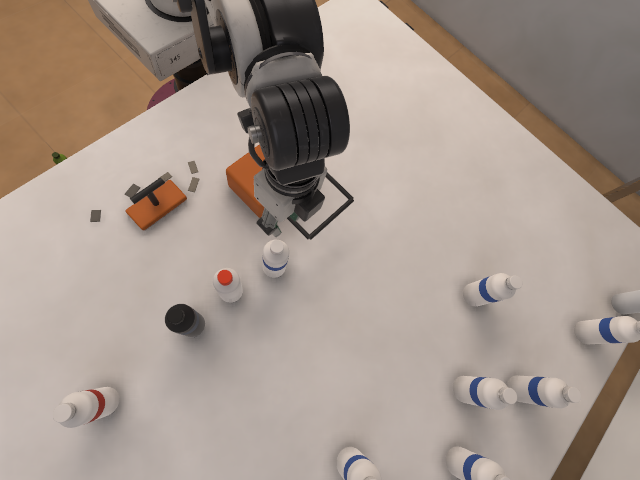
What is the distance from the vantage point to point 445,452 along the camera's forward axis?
2.627 feet

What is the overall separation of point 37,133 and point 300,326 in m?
1.68

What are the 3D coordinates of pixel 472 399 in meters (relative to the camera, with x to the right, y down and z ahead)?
(0.329, 0.344, 0.770)

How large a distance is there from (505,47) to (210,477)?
2.52m

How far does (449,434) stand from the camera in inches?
32.05

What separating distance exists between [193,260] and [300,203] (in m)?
0.51

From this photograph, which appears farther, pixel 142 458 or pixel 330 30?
pixel 330 30

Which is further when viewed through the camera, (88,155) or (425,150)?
(425,150)

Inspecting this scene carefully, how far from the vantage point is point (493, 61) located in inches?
87.57

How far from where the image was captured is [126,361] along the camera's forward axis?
2.491 ft

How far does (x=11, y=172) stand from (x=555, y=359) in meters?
2.18

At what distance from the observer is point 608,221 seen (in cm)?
107.6

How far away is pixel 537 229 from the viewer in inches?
40.44

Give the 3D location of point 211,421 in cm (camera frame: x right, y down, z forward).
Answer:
(-22.8, 38.1, 74.9)

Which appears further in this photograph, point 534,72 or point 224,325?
point 534,72

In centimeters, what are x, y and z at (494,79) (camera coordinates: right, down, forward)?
(109.7, -100.9, 224.3)

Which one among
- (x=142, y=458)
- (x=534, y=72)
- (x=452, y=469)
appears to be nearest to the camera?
(x=142, y=458)

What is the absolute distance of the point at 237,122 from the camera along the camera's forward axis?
38.75 inches

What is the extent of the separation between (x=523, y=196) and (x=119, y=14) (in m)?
1.24

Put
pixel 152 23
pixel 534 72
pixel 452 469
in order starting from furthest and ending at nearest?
pixel 534 72
pixel 152 23
pixel 452 469

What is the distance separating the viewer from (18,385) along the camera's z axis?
0.72m

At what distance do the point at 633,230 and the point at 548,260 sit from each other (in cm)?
33.0

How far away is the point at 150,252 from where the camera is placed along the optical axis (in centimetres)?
83.8
